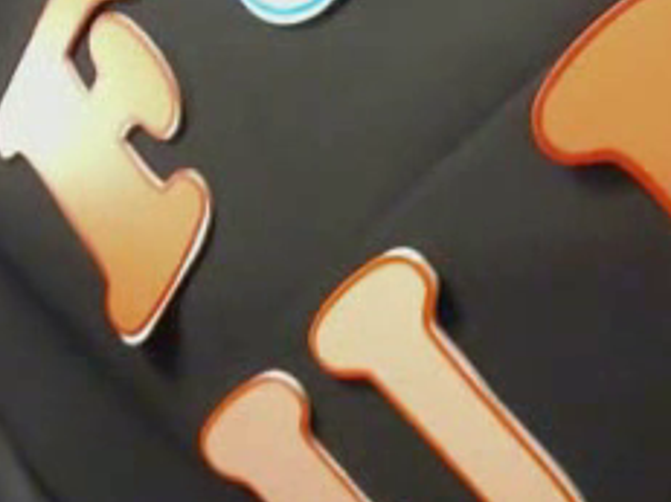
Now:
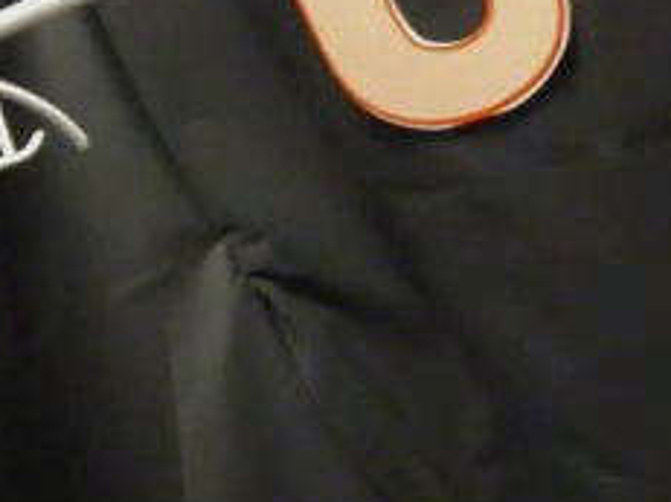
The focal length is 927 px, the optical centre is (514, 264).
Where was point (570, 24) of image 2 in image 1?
out of view
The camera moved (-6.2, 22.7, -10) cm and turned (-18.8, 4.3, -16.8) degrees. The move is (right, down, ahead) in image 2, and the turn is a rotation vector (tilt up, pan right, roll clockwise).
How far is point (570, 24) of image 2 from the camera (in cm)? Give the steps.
In image 1: out of view, so can't triangulate
Depth ≈ 75.0 cm
